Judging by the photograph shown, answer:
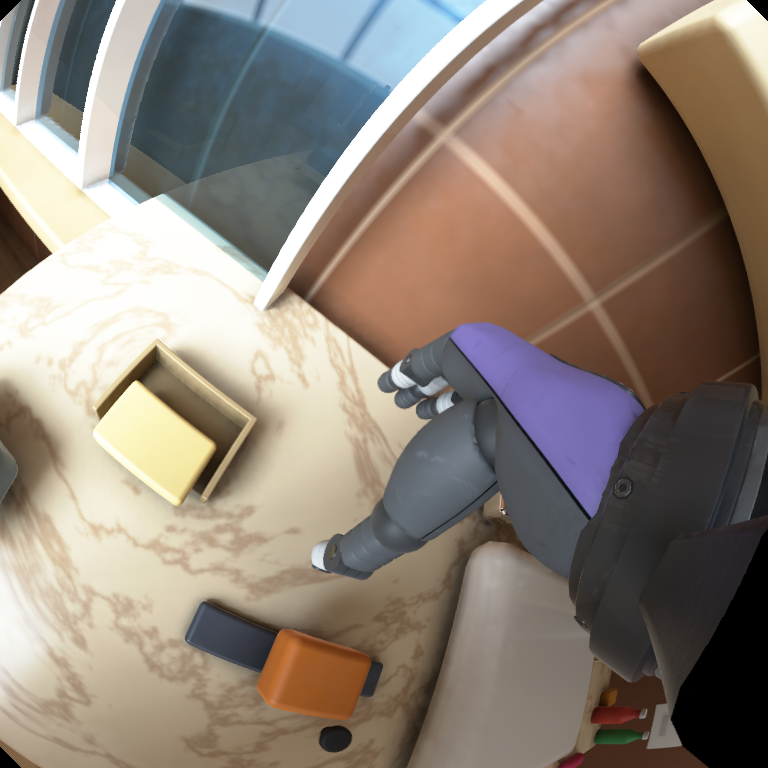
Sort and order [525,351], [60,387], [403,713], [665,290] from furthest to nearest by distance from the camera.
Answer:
[665,290] → [403,713] → [60,387] → [525,351]

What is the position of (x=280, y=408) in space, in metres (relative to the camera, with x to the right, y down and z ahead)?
(-0.123, 0.029, 0.365)

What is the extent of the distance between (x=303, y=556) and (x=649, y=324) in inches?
22.17

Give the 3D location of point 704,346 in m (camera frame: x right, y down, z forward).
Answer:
(0.531, -0.062, 0.333)

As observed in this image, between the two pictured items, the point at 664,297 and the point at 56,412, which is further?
the point at 664,297

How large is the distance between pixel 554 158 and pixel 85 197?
0.740 m

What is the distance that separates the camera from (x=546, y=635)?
13.02 inches

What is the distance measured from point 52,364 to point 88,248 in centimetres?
17.6

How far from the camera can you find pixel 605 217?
0.292m

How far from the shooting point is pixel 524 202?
0.321m

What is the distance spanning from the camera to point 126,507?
211mm

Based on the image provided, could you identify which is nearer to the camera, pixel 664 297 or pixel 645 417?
pixel 645 417

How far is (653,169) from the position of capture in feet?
0.725

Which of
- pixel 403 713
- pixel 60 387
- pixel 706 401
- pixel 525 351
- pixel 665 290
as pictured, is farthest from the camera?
pixel 665 290

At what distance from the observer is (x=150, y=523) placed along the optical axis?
0.220 m

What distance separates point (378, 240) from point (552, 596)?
0.607 meters

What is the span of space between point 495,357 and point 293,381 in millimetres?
336

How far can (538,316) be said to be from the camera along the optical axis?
0.423 meters

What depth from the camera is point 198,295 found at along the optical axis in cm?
35.4

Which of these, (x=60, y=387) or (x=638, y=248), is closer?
(x=60, y=387)

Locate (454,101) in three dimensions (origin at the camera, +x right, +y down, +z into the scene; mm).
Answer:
(81, -324, 257)

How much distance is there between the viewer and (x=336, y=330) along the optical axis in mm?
479

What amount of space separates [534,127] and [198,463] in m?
0.493
